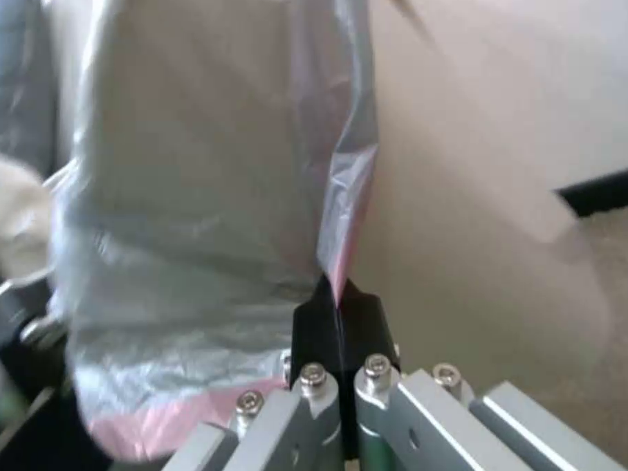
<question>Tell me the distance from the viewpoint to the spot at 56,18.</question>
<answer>around 664 millimeters</answer>
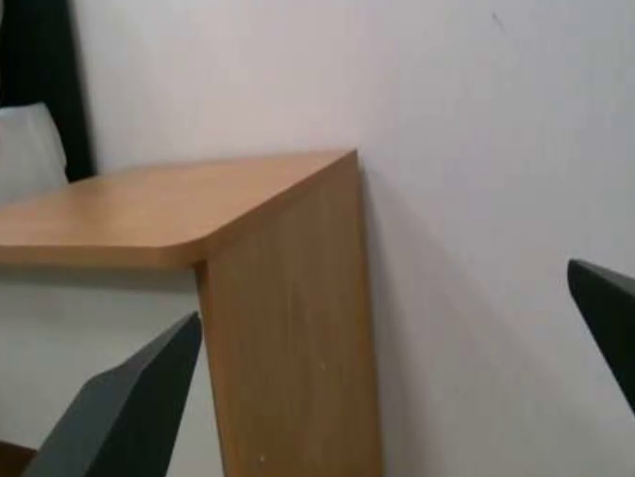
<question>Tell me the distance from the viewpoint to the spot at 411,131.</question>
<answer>around 562 millimeters</answer>
